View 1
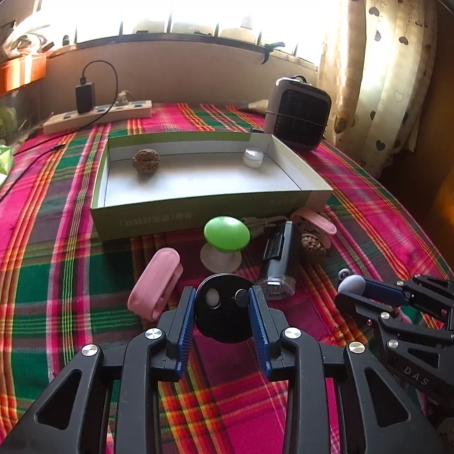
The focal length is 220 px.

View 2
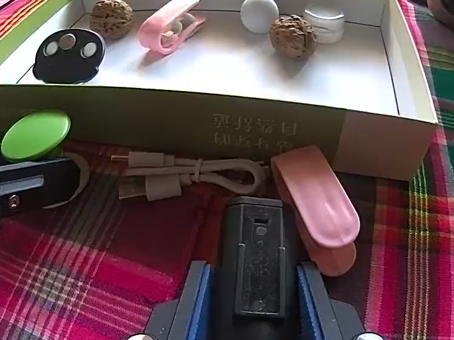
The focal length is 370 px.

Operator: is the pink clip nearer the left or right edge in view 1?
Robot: Left
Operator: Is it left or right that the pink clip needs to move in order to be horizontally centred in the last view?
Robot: Left
